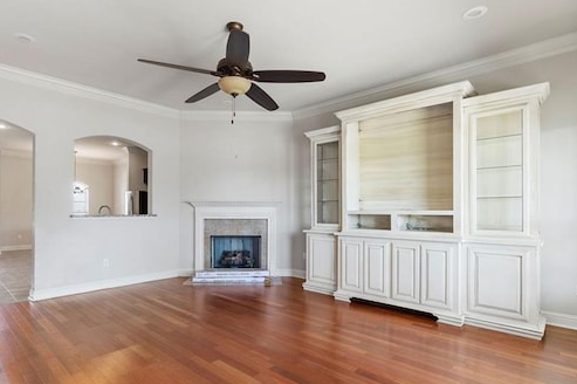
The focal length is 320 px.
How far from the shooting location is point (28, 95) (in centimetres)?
411

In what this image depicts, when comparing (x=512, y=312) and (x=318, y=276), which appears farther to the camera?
(x=318, y=276)

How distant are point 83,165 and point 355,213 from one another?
9777 mm

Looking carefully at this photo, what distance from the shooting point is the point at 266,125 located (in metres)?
5.92

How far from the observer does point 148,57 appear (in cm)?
369

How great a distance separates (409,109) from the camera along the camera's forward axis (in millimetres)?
4004

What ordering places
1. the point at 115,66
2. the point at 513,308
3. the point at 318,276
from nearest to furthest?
the point at 513,308, the point at 115,66, the point at 318,276

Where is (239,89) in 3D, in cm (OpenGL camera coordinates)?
(-45, 91, -292)

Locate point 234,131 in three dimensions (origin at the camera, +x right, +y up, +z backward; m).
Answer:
(-0.99, 1.08, -5.87)

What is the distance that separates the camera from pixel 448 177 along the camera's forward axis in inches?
158

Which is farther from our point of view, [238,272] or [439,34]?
[238,272]

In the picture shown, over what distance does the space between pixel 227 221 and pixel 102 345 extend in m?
3.17

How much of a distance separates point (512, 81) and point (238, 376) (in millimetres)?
4075

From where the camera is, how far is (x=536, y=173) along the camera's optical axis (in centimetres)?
335

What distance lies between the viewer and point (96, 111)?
4788 mm

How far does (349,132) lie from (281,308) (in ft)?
8.25

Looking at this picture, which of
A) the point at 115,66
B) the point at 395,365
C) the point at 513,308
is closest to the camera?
the point at 395,365

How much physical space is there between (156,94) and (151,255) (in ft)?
8.62

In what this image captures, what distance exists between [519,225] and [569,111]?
4.03 ft

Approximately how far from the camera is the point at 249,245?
593cm

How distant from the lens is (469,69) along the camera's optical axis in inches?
158

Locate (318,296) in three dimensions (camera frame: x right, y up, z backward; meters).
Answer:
(0.42, -1.47, -4.48)
